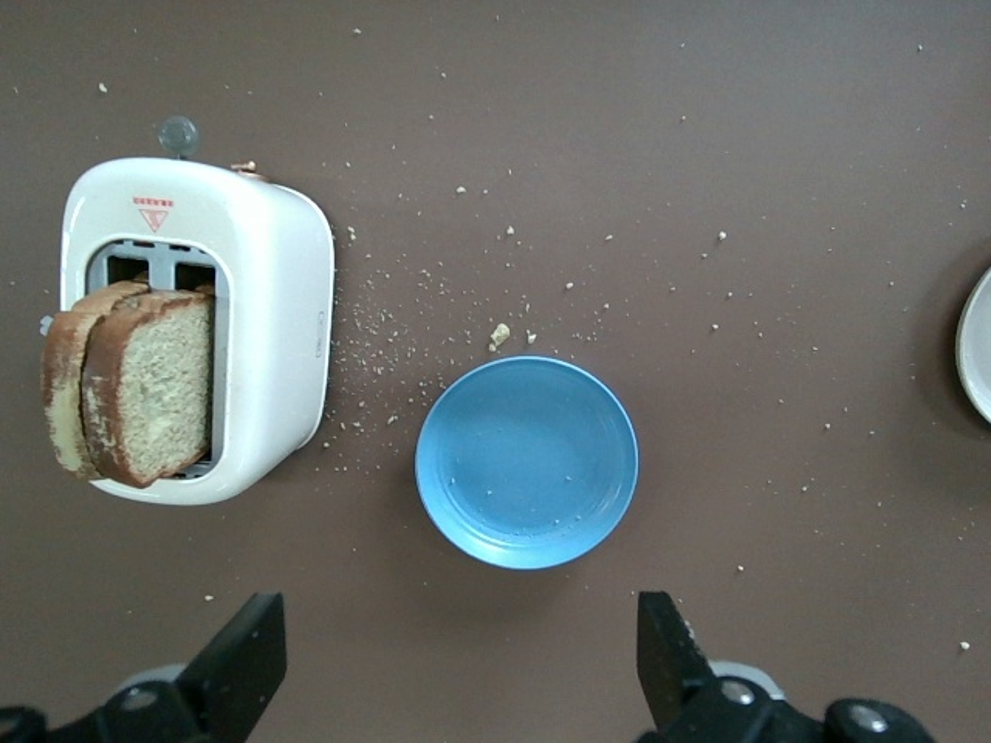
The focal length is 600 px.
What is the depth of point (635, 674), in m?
0.601
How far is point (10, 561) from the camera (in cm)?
56.7
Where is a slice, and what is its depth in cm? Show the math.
Location: (149, 355)
Opposite edges: (145, 487), (148, 293)
Size in pixels = √((148 - 145)² + (487 - 293)²) = 194 px
Physical size ≈ 11.1 cm
Distance = focal length · physical size / size in pixels = 600 · 11.1 / 194 = 34.3 cm
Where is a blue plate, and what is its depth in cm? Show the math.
Location: (528, 441)
Opposite edges: (417, 462), (637, 462)
Size in pixels = 637 - 417 = 220 px
Physical size ≈ 19.6 cm
Distance = focal length · physical size / size in pixels = 600 · 19.6 / 220 = 53.5 cm
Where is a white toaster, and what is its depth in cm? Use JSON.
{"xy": [188, 223], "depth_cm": 36.0}
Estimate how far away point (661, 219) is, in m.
0.521
